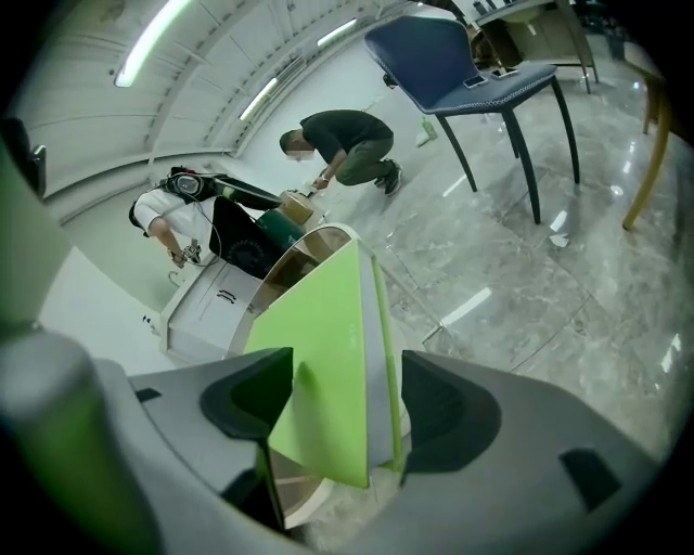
Question: Depth check: which is nearer the camera, the surface at (x=493, y=280) or the surface at (x=246, y=281)?
Answer: surface at (x=493, y=280)

Question: So which is further, the surface at (x=402, y=234) or the surface at (x=280, y=165)?
Answer: surface at (x=280, y=165)

Question: If you measured from the camera, would the surface at (x=344, y=229) or the surface at (x=239, y=171) be closer?
Answer: surface at (x=344, y=229)

Question: From this vantage point, how far off is the surface at (x=348, y=140), in centimetres? Digits only.
Answer: 85.6

Question: How far apart are the surface at (x=493, y=280) and the surface at (x=246, y=281) in real space, point to point, in centimetres? Digits only.
Answer: 138.8

